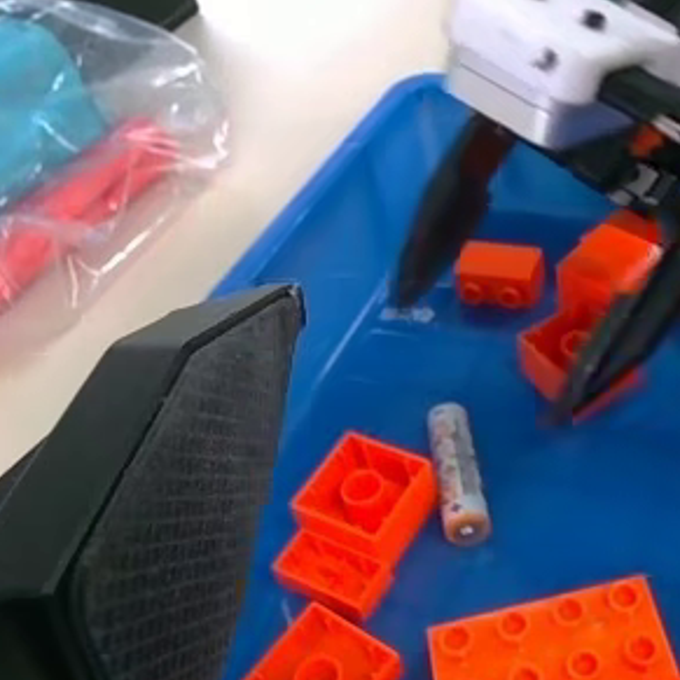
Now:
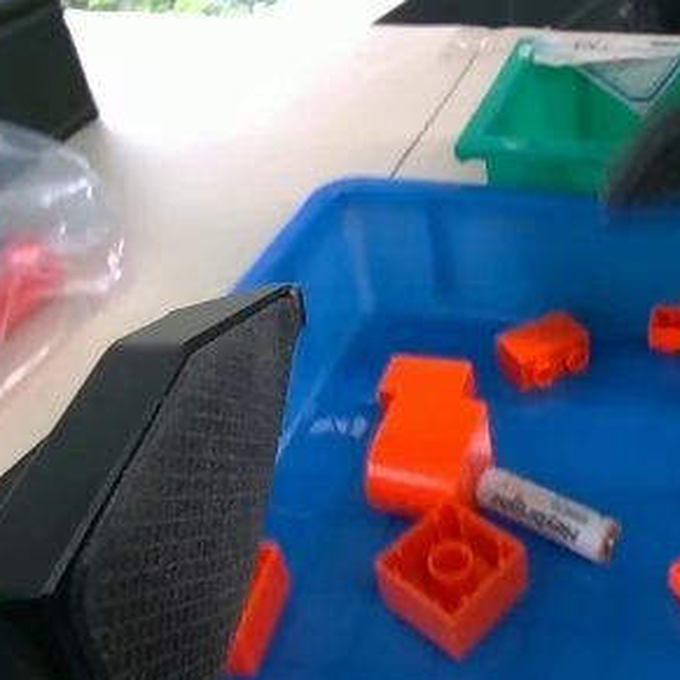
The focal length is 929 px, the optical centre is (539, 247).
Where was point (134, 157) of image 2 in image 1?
[235, 46]
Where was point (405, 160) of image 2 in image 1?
hidden
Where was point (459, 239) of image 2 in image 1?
hidden
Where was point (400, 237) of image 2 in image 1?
hidden
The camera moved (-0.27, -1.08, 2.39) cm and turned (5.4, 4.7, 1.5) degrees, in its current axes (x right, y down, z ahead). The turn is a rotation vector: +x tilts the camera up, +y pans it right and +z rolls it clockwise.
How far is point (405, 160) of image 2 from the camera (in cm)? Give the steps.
Same point in image 1: hidden, so can't triangulate
Estimated depth ≈ 53.0 cm
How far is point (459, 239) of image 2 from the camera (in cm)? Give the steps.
Same point in image 1: hidden, so can't triangulate
Estimated depth ≈ 35.2 cm
